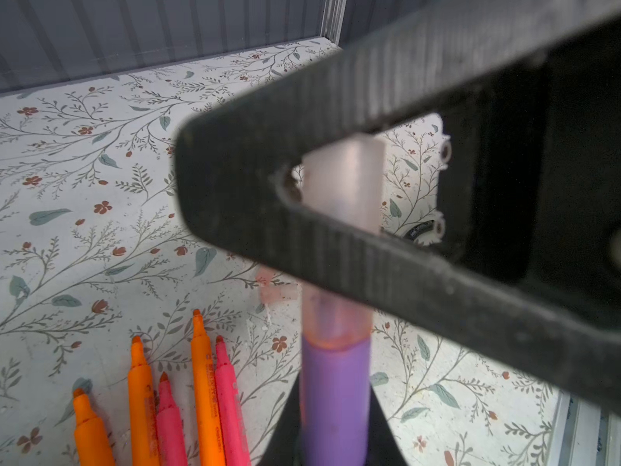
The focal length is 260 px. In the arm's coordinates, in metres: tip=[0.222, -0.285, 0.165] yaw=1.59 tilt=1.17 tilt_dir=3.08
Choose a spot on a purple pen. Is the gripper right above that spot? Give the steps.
Purple pen: pixel (336, 395)
Going straight down, the gripper lands at: (293, 424)
Gap right in the image: about -0.008 m (measured in the arm's xy plane; from this camera angle, the point appears right of the landing spot)
Gap up in the image: about -0.013 m (measured in the arm's xy plane; from this camera angle, the point appears above the landing spot)
Image right, in the arm's axes = (cos(yaw), sin(yaw)) = (cos(1.59), sin(1.59)) = (-0.019, 1.000)
Image up, in the arm's axes = (-sin(yaw), cos(yaw)) = (-1.000, -0.019)
Move = gap right * image right + gap up * image up = -0.008 * (-0.019, 1.000) + (-0.013) * (-1.000, -0.019) = (0.013, -0.008) m
Goal = tip + move = (0.222, -0.285) + (0.013, -0.008) = (0.235, -0.293) m
Length of the move = sqrt(0.013^2 + (-0.008)^2) = 0.015 m
Lined up (within 0.02 m)? 0.015 < 0.02, so yes
